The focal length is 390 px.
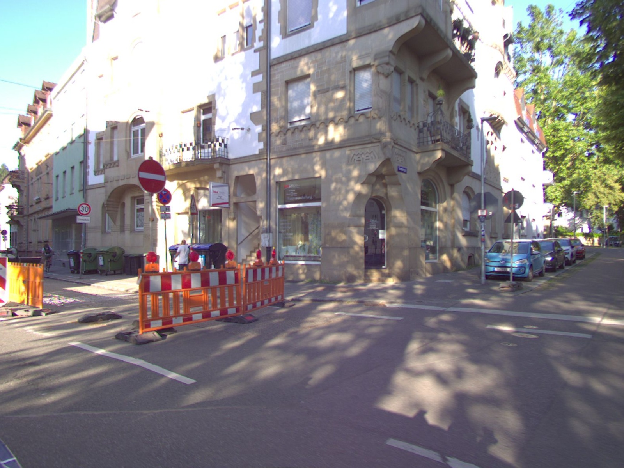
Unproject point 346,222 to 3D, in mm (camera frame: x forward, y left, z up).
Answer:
(13700, -1171, 379)

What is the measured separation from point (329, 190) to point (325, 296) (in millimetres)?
4115

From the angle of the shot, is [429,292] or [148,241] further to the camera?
[148,241]

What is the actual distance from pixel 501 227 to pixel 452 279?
37.2 ft

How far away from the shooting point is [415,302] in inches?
420

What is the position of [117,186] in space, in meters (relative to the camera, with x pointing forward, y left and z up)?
(19.88, 10.24, 2.45)

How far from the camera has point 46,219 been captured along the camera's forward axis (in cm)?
3058

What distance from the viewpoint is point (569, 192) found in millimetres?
44247

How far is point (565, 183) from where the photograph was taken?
141 feet

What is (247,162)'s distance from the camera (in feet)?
52.2

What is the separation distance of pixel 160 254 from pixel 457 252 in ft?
45.7

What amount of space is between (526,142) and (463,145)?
66.5 feet

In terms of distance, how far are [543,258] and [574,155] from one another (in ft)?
103

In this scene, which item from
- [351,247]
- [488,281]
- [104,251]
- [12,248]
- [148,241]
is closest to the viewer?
[351,247]

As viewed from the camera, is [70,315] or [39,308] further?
[70,315]

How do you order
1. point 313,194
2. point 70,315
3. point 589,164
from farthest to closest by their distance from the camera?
point 589,164
point 313,194
point 70,315

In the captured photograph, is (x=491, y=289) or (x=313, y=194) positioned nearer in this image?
(x=491, y=289)

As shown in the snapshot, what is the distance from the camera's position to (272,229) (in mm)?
15397

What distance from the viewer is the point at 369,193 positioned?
1364 cm

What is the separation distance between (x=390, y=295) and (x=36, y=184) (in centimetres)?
3617

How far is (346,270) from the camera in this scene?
13.6m

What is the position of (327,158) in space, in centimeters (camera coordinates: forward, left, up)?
(1419, -53, 266)

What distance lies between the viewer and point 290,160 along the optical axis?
14994 millimetres
